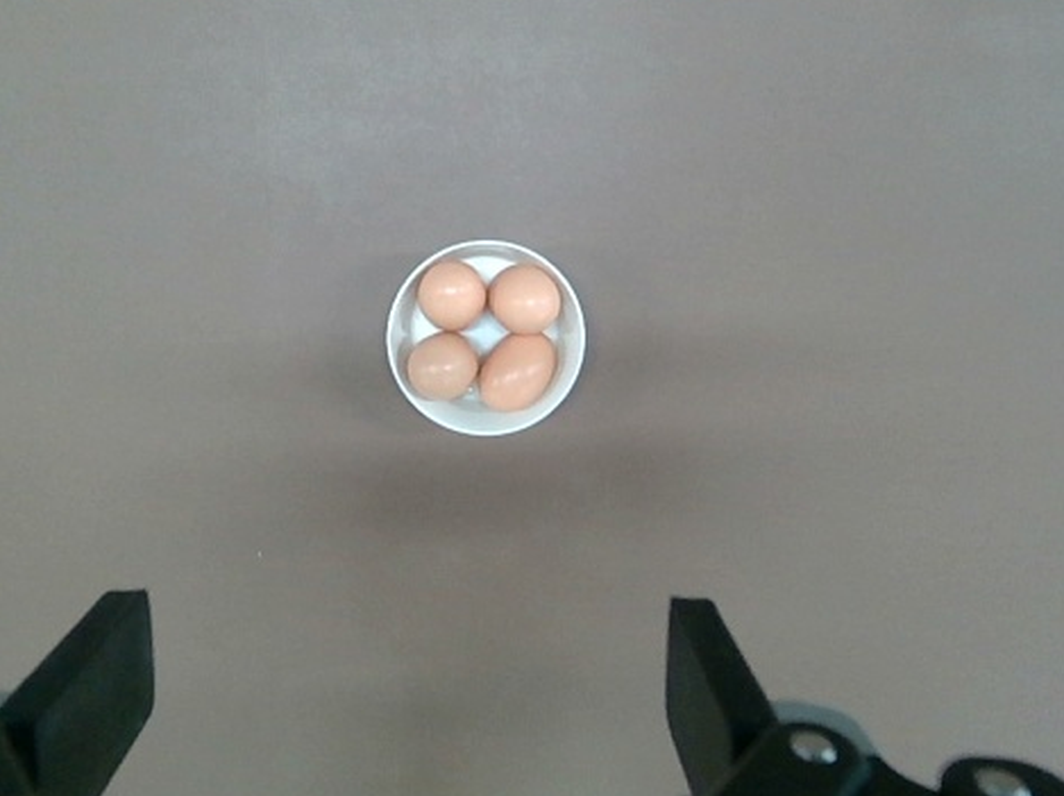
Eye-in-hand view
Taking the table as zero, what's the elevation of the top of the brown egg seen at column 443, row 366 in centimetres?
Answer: Around 5.4 centimeters.
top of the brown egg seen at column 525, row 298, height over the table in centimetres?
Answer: Around 5.5 centimeters.
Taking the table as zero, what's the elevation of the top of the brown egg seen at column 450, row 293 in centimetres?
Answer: Around 5.4 centimeters.
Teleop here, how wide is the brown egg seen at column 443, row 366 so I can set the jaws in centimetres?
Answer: Around 4.1 centimeters.
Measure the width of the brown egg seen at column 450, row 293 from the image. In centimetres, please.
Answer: Around 4.1 centimeters.
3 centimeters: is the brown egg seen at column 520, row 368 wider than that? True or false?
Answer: True.
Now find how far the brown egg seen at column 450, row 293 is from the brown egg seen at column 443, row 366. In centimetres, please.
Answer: Around 4.4 centimeters.
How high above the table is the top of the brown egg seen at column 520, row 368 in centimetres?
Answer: Around 5.1 centimeters.
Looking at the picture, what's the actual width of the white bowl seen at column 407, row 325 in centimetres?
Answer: Around 12.1 centimeters.
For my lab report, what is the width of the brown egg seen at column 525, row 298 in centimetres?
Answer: Around 4.3 centimeters.
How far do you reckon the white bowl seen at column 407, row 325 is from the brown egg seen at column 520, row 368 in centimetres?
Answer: Around 7.7 centimeters.
